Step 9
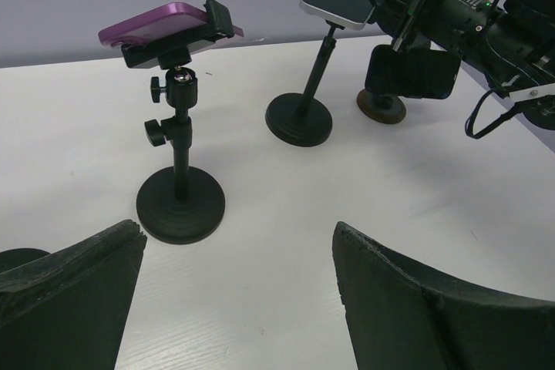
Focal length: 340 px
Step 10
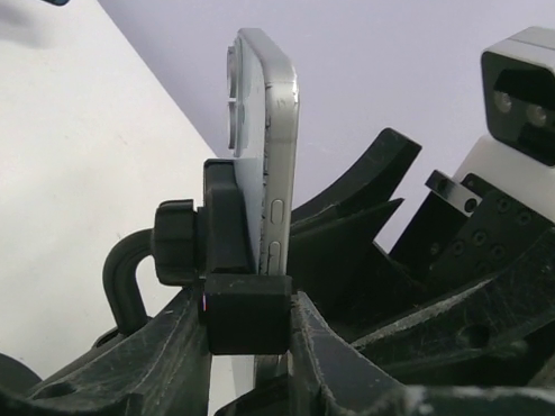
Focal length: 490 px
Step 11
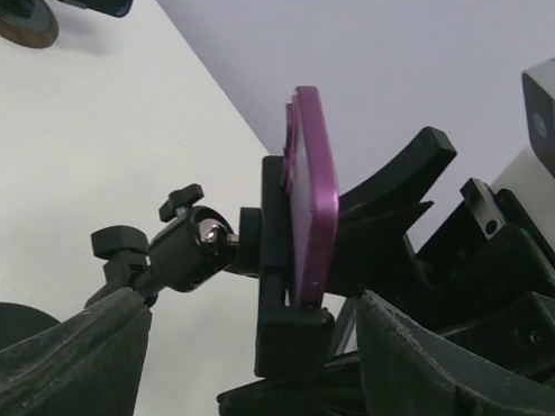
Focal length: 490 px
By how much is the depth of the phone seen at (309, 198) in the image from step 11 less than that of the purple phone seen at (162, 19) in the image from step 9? 8.0 centimetres
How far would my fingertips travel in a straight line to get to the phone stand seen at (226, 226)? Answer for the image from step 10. 2.3 centimetres
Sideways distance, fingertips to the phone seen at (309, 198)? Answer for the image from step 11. Right by 1.7 centimetres
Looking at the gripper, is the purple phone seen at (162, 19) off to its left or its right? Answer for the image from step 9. Left
